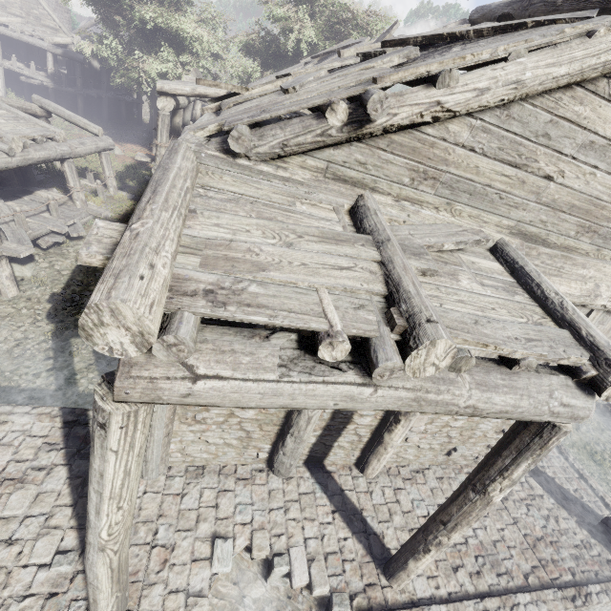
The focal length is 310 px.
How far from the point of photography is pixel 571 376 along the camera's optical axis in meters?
3.19

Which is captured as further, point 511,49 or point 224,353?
point 511,49

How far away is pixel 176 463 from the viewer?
6156 millimetres

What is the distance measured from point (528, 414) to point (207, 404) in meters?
3.04

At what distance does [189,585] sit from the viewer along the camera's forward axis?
4.78 meters

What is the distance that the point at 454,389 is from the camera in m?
2.69

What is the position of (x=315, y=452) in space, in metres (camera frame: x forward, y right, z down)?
(6.81, 0.22, 3.27)

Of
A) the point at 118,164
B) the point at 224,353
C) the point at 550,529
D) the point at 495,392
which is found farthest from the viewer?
the point at 118,164

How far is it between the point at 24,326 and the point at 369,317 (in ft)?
35.8

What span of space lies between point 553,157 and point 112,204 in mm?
15356

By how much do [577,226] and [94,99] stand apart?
122 ft

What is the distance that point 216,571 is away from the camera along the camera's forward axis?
5.00 metres

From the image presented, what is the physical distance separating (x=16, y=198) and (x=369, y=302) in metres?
15.0

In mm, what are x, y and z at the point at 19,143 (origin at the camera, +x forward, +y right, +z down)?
(9109, -8526, -4825)

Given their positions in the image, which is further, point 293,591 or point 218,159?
point 293,591

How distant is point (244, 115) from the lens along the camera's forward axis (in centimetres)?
352

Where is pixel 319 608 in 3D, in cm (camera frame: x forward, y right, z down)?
(530, 24, 526)

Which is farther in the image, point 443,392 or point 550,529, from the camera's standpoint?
point 550,529

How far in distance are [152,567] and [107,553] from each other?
2308 millimetres

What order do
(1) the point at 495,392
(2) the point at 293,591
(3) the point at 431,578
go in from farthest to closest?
1. (3) the point at 431,578
2. (2) the point at 293,591
3. (1) the point at 495,392

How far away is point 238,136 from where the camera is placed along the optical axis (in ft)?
10.4

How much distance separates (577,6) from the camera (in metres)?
3.99

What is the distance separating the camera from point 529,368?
297 centimetres
